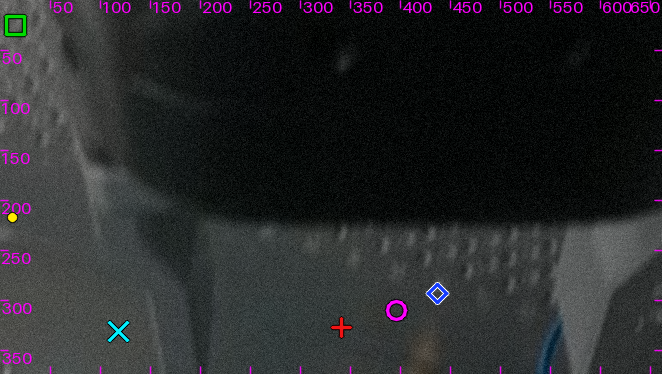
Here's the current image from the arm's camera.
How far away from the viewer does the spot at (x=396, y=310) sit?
43.5 cm.
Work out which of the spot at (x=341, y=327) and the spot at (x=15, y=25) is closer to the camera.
The spot at (x=341, y=327).
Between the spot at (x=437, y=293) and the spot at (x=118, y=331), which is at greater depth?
The spot at (x=437, y=293).
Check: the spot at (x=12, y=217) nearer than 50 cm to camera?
Yes.
